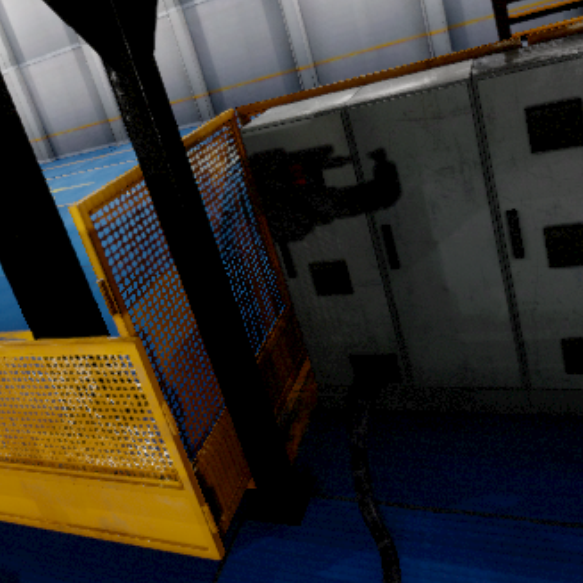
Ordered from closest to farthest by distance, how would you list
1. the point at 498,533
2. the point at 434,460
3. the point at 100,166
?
the point at 498,533 → the point at 434,460 → the point at 100,166

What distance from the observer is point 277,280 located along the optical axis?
479 cm

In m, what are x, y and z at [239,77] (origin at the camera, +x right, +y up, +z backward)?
(-1.79, 7.43, -18.67)

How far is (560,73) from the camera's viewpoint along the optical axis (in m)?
2.88

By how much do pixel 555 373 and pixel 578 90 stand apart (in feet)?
5.63

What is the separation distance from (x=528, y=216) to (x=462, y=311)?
0.73 meters

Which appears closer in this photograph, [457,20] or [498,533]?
[498,533]

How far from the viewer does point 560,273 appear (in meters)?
3.42

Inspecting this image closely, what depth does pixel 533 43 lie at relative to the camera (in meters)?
3.43

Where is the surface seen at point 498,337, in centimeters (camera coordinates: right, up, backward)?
(124, -24, -376)

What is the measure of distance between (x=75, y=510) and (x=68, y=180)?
15102 millimetres

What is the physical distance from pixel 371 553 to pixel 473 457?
2.91 ft

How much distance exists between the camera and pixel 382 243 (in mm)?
3652

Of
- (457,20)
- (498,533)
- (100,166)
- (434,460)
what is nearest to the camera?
(498,533)

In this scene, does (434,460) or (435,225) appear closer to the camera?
(435,225)

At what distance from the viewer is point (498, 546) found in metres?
3.28

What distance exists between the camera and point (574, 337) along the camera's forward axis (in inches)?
142

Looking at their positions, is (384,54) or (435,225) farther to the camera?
(384,54)

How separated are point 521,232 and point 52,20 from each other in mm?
21649

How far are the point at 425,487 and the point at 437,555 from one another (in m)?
0.44

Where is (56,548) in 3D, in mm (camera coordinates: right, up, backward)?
(-1590, -1674, -3947)

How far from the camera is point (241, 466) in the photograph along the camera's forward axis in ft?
13.2

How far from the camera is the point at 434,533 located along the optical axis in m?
3.42
